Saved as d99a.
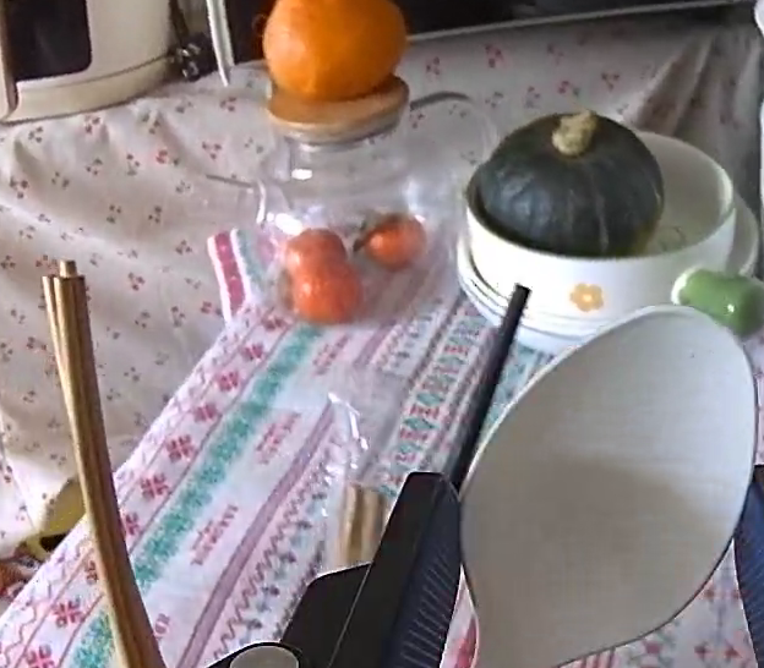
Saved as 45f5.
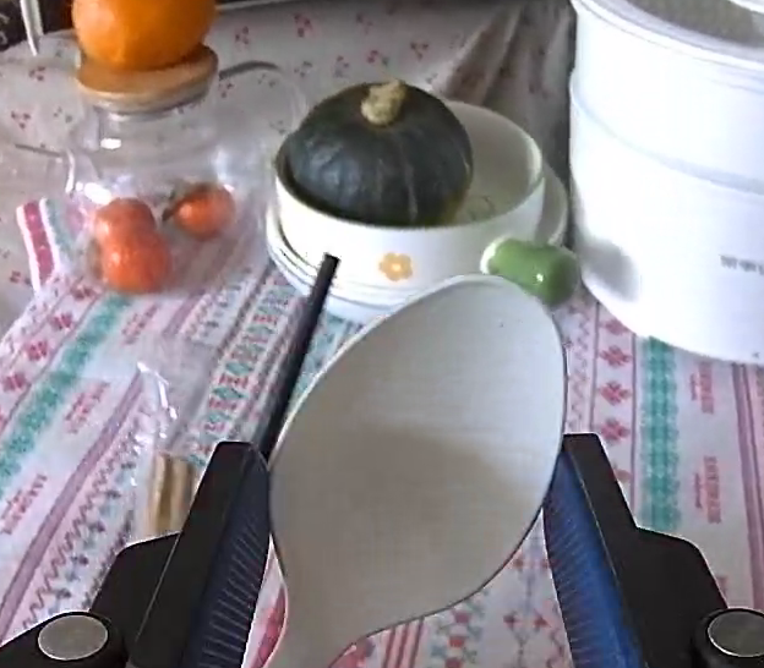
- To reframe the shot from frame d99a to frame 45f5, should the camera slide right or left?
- right
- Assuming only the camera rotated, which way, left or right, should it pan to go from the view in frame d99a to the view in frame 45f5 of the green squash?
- right
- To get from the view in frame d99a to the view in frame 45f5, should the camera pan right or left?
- right
